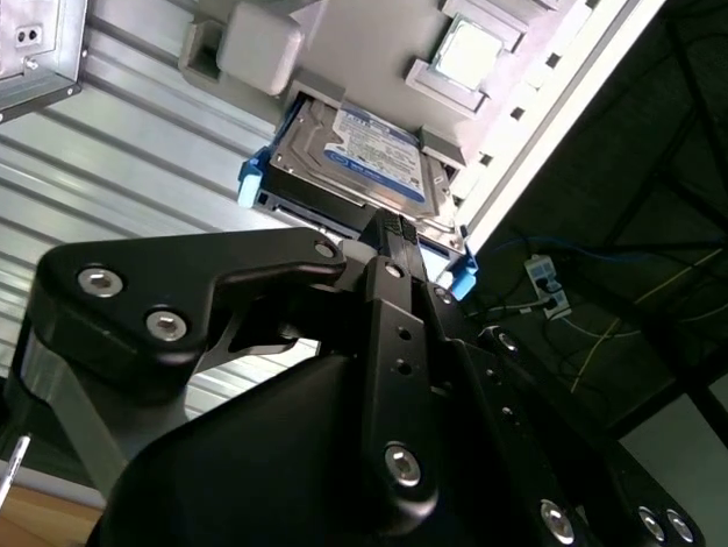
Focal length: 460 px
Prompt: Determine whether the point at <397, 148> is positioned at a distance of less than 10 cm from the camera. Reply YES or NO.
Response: NO

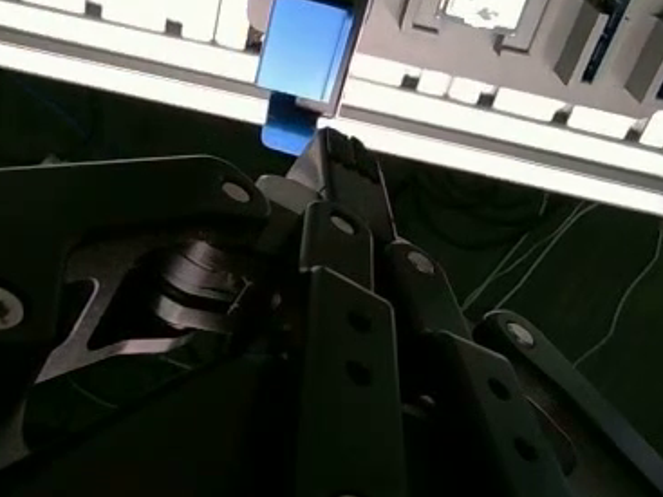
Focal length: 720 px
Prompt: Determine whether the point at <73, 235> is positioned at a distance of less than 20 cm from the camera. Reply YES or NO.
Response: YES

